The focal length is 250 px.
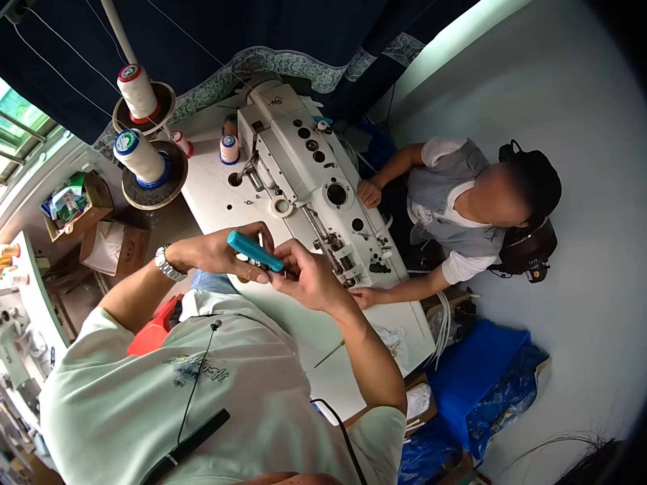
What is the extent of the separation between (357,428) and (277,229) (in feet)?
1.83

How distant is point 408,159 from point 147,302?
887 mm

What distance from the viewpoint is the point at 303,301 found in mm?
361

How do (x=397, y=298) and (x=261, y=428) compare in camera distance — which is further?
(x=397, y=298)

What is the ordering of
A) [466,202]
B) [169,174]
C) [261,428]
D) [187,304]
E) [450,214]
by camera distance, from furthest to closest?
[450,214], [466,202], [187,304], [169,174], [261,428]

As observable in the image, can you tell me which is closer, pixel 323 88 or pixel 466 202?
pixel 466 202

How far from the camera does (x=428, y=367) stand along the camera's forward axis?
133.3cm

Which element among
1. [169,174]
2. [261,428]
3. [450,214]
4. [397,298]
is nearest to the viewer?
[261,428]

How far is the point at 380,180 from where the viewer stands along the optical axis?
821 mm

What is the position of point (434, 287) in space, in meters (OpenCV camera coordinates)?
(0.400, 0.157, 0.820)

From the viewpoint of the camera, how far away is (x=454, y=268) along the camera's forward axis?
74.7 centimetres

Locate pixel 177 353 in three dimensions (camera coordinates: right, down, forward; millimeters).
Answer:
(-193, 151, 268)

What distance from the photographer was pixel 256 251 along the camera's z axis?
0.33 metres

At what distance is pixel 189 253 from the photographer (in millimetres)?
320

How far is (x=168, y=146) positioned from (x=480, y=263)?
853 mm

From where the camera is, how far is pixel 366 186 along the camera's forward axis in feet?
2.53

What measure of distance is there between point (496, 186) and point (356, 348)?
1.566 feet

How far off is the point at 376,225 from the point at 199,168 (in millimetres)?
594

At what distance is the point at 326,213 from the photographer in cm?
56.7

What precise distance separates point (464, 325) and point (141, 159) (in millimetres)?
1718

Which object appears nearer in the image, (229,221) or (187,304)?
(187,304)

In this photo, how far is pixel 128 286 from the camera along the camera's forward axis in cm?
29.2

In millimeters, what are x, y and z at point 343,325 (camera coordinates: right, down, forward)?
(34, 134, 386)
